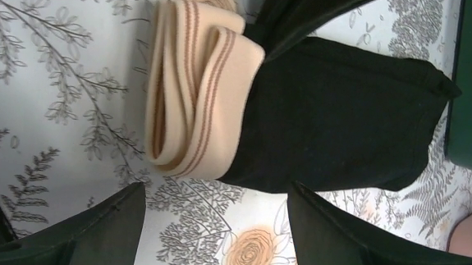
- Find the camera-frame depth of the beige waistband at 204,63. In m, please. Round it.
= 0.13
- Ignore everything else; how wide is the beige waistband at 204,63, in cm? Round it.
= 5
